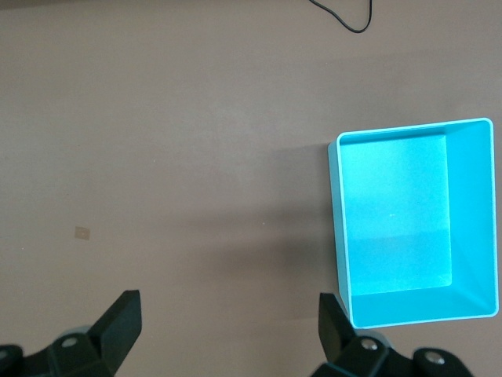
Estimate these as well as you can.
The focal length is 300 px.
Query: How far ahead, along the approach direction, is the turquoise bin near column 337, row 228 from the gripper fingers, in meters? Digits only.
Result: 0.371
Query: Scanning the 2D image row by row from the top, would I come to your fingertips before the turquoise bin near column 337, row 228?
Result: no
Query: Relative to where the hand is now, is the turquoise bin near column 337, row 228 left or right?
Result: right
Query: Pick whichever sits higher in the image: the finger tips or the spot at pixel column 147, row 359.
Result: the finger tips
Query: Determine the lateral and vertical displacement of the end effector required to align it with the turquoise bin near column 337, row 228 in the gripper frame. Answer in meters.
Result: right: 0.165, then down: 0.052
